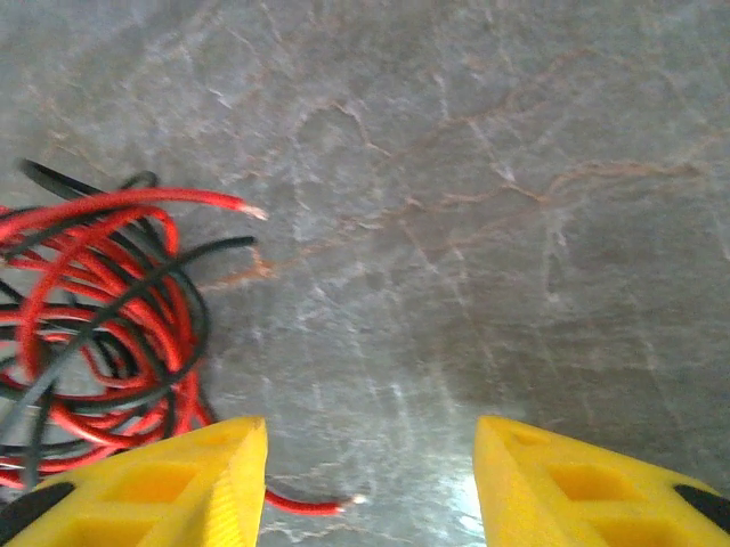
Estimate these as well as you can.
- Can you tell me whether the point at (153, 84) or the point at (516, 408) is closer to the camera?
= point at (516, 408)
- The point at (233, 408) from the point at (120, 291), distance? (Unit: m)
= 0.055
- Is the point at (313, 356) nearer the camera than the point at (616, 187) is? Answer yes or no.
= No.
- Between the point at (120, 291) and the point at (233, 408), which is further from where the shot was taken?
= point at (233, 408)
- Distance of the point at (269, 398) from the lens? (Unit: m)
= 0.144
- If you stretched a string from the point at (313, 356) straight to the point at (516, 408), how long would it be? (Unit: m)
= 0.060
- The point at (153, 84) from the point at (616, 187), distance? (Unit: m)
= 0.158
